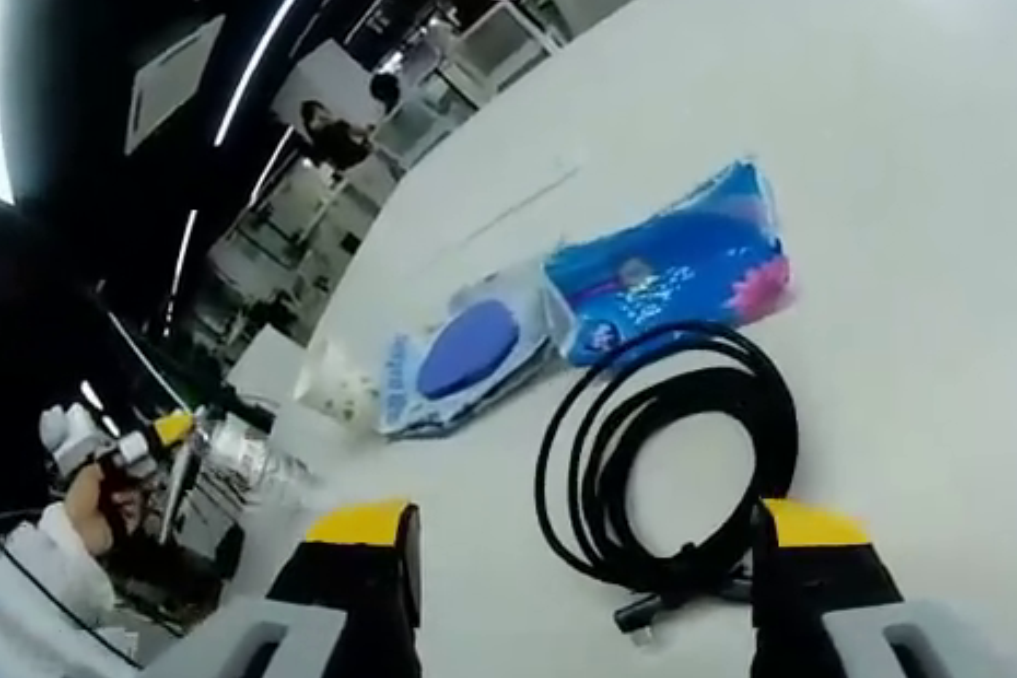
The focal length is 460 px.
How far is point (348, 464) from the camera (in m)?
0.403
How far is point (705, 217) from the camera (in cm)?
23.5
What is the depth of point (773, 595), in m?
0.072
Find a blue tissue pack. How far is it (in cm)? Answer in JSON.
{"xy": [705, 261], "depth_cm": 23.8}
